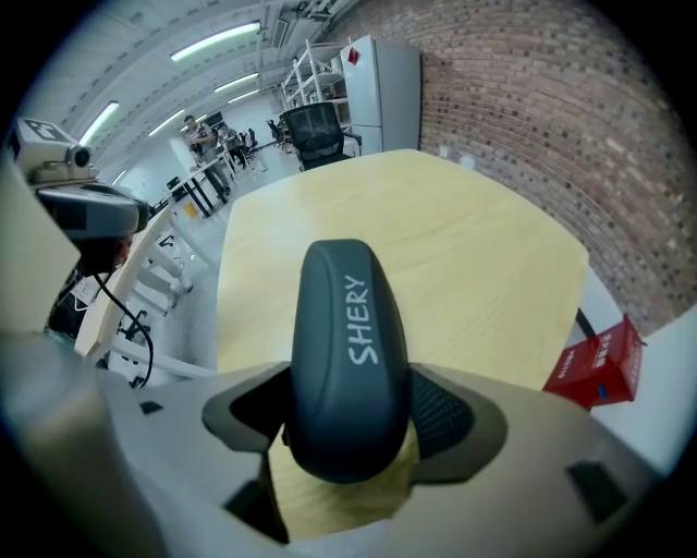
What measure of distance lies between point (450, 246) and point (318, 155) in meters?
1.65

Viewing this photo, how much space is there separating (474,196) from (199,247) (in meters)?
2.62

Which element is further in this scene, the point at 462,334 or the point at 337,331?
the point at 462,334

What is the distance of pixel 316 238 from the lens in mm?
210

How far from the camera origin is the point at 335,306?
0.315 ft

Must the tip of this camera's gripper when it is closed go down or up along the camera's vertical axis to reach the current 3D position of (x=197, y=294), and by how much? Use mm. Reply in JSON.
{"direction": "down", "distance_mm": 68}

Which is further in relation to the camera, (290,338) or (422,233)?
(422,233)

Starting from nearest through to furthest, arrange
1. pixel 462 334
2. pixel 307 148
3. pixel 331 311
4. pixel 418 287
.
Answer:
pixel 331 311 → pixel 462 334 → pixel 418 287 → pixel 307 148

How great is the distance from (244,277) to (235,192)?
3556 mm

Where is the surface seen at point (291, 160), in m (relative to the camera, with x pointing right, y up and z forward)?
(-1.313, 2.677, 3.043)

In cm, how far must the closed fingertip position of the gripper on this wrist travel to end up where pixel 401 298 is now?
7.4

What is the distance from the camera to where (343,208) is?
246mm

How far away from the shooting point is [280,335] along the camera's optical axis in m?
0.14

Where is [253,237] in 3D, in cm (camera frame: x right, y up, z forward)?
(-15.7, 7.2, 23.7)

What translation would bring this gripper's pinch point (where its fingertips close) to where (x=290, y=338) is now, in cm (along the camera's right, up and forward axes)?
(-4.5, 0.4, 2.6)

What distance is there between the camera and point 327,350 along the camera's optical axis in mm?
84

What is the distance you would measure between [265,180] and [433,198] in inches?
132.85

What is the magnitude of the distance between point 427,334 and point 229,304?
20.5 centimetres

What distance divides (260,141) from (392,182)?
265.09 inches

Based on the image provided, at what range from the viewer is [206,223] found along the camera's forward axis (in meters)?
2.03

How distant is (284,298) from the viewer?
0.16 meters

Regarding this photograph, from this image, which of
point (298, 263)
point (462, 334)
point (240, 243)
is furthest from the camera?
point (240, 243)

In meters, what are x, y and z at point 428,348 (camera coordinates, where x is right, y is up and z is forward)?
(0.060, -0.051, 0.115)

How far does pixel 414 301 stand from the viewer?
14.0cm

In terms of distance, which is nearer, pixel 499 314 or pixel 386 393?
pixel 386 393

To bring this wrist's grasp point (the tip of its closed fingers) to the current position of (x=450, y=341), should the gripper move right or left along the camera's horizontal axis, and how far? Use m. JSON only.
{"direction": "right", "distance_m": 0.086}

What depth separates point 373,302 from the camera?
98 millimetres
